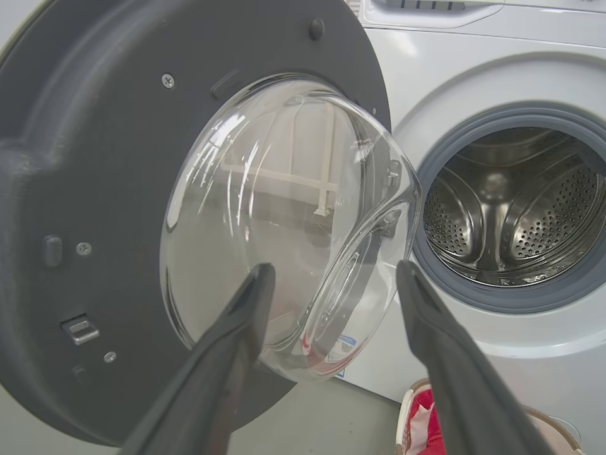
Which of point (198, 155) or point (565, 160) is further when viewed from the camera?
point (565, 160)

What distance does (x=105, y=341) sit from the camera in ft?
0.62

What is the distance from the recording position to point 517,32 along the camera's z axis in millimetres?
387

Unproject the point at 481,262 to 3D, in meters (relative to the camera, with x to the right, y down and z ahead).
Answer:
(0.517, 0.102, 0.837)

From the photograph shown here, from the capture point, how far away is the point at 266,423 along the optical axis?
624 mm

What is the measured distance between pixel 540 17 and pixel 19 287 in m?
0.58

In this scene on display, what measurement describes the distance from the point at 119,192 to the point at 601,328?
2.194ft

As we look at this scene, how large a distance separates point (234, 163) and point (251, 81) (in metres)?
0.06

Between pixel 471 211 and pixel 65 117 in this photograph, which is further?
pixel 471 211

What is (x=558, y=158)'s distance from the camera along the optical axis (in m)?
0.65

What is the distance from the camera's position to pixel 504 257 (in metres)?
0.80

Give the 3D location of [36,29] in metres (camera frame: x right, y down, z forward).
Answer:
(-0.124, -0.093, 0.153)

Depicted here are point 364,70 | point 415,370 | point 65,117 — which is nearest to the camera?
point 65,117

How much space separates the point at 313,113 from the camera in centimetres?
26.2

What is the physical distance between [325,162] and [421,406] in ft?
1.69

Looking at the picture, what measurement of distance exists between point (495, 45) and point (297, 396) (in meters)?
0.75

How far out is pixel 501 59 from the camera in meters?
0.41

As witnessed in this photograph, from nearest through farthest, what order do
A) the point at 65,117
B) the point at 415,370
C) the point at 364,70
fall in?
the point at 65,117 → the point at 364,70 → the point at 415,370

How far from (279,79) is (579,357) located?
61.8 cm

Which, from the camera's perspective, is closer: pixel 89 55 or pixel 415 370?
pixel 89 55

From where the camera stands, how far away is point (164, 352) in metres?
0.22

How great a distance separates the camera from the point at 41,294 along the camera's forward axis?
6.41 inches

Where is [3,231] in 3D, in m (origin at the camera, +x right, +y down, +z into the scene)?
(-0.137, 0.002, 0.149)
